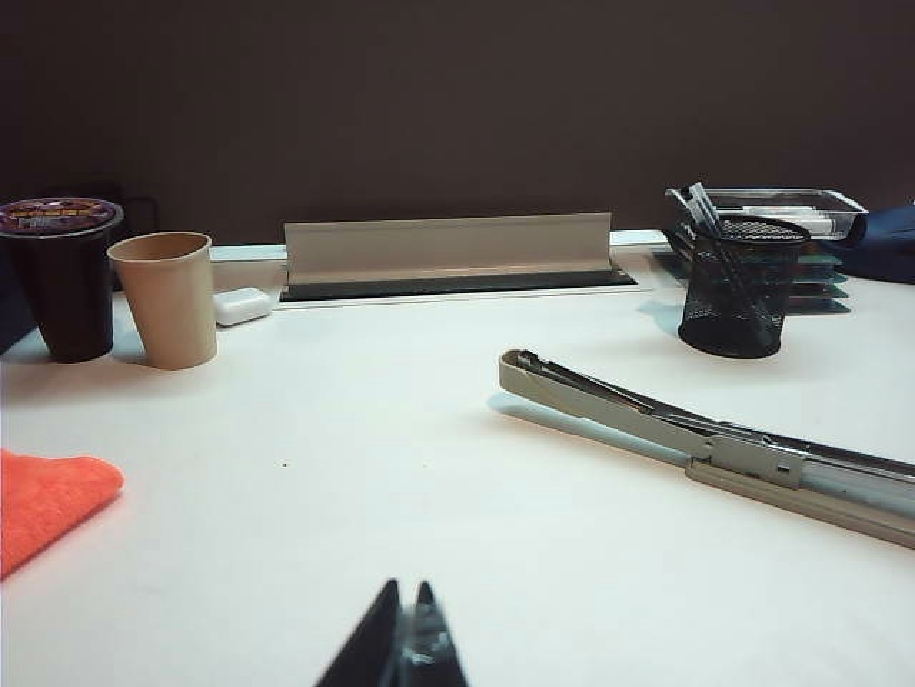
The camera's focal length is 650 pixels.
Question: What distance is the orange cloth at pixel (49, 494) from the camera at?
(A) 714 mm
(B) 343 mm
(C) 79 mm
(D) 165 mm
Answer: (B)

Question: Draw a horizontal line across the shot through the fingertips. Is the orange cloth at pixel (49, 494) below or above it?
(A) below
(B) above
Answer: (B)

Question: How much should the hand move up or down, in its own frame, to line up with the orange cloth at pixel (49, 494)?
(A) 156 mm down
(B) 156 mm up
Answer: (A)

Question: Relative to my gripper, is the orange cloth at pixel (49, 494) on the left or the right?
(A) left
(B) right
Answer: (A)

